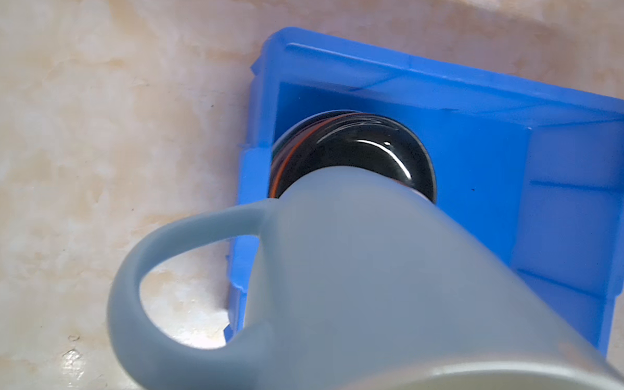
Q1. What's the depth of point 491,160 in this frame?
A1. 44.5 cm

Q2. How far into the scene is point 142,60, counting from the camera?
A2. 27.7 cm

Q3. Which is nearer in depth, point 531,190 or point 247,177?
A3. Point 247,177

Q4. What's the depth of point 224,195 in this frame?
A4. 32.1 cm

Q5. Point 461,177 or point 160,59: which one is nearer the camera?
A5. Point 160,59

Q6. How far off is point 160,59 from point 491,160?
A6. 37.4 cm

